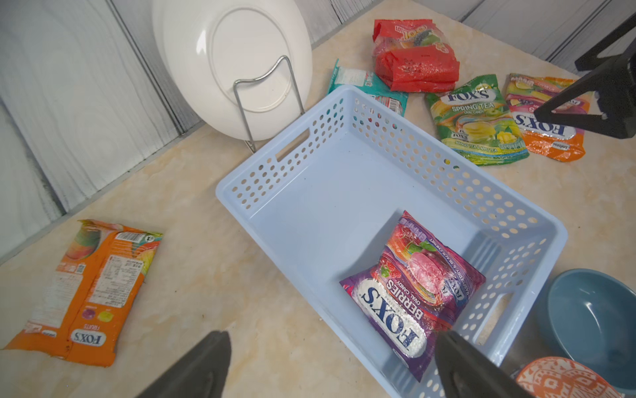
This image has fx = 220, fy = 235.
With the red bag located at (416, 61) as the goal, is the required motion of the white plate located at (226, 39) to the left or to the right in the image? right
If the orange bag located at (71, 329) stays put, must the gripper move to the right to align with it? no
is the basket located at (319, 195) too far away for the fingertips if they can only reach 6.6in? yes
